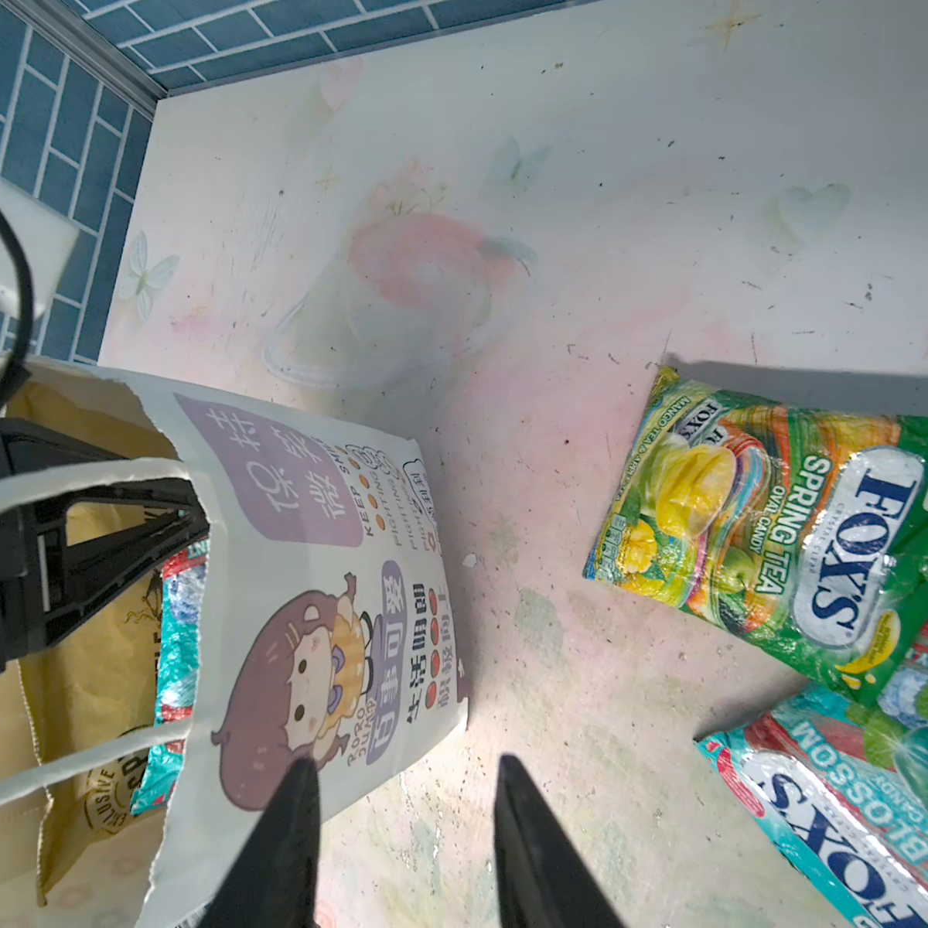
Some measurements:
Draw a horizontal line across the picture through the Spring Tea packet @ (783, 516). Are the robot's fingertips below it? yes
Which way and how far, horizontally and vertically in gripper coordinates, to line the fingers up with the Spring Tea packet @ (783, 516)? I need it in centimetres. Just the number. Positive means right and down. +20.1, +4.6
